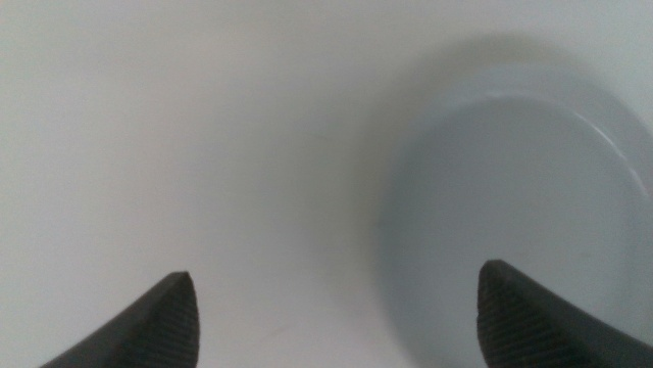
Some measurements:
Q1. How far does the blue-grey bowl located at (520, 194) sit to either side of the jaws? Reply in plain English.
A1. Maybe 0.09 metres to the right.

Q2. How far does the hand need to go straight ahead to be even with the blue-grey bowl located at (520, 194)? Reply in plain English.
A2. I'd say 0.12 metres.

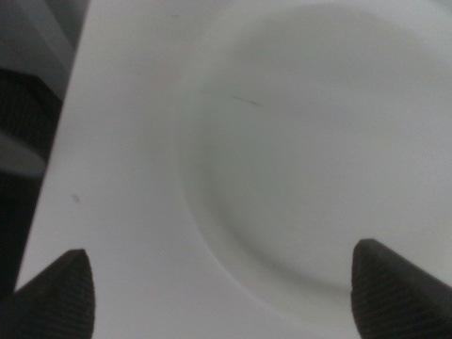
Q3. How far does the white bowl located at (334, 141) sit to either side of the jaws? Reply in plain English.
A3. Maybe 0.06 metres to the right.

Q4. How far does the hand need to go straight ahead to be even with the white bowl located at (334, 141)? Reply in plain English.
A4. I'd say 0.12 metres.

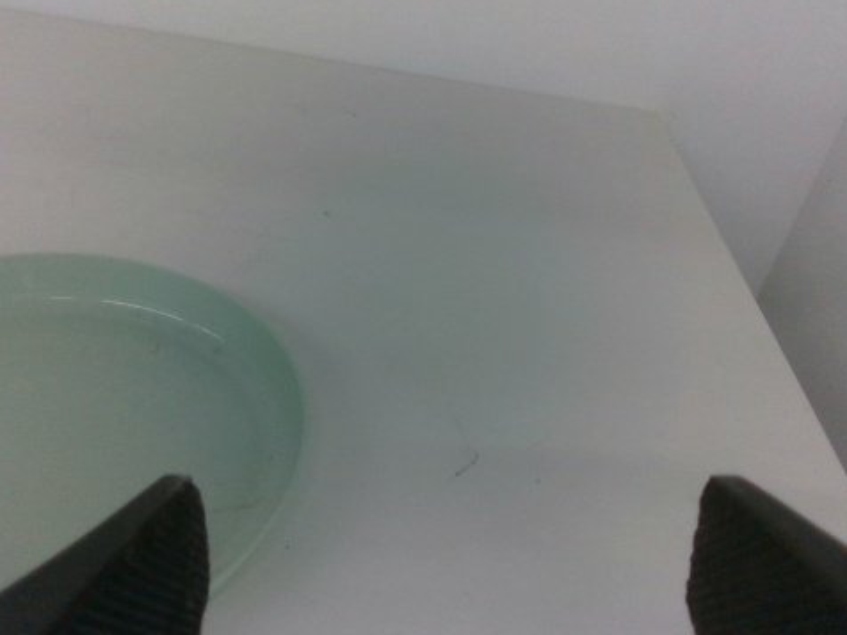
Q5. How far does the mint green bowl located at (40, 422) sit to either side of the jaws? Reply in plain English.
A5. Maybe 0.14 metres to the left.

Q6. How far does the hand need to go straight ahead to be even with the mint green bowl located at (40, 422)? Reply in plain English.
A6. I'd say 0.15 metres.

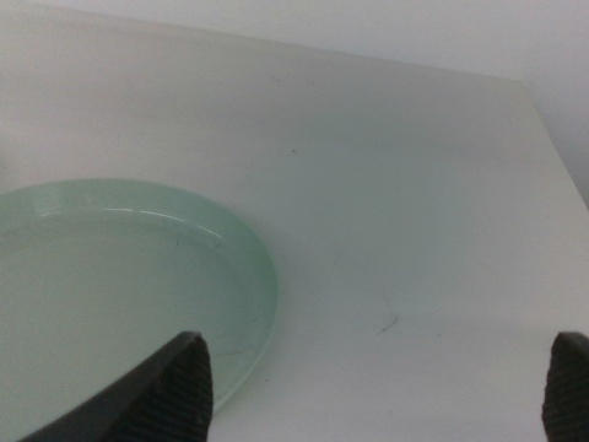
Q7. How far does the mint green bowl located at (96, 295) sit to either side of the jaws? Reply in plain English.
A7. Maybe 0.14 metres to the left.

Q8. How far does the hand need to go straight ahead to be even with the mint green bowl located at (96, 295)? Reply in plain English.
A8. I'd say 0.15 metres.

